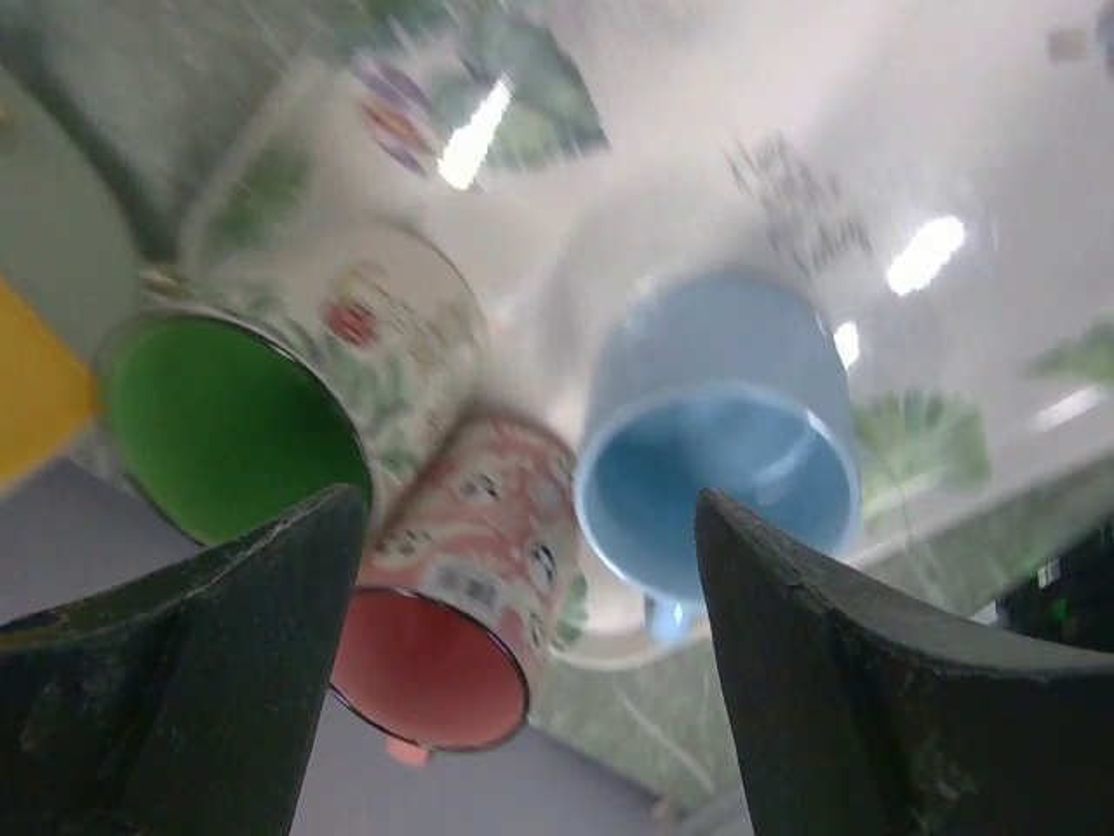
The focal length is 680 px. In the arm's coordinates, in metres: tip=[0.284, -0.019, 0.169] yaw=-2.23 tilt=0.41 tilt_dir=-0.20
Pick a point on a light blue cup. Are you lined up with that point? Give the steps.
Light blue cup: at (721, 378)
Where the gripper would land: (636, 293)
Gap right in the image ≈ 0.034 m
Gap up in the image ≈ 0.004 m
Image right, in the arm's axes = (cos(yaw), sin(yaw)) = (cos(-2.23), sin(-2.23)) = (-0.612, -0.790)
Image up, in the arm's axes = (-sin(yaw), cos(yaw)) = (0.790, -0.612)
Move = gap right × image right + gap up × image up = 0.034 × (-0.612, -0.790) + 0.004 × (0.790, -0.612) = (-0.018, -0.029) m
Target = tip + move = (0.284, -0.019) + (-0.018, -0.029) = (0.266, -0.048) m
Distance to move = √((-0.018)² + (-0.029)²) = 0.034 m
Lined up (within 0.02 m)? 0.034 ≥ 0.02, so no
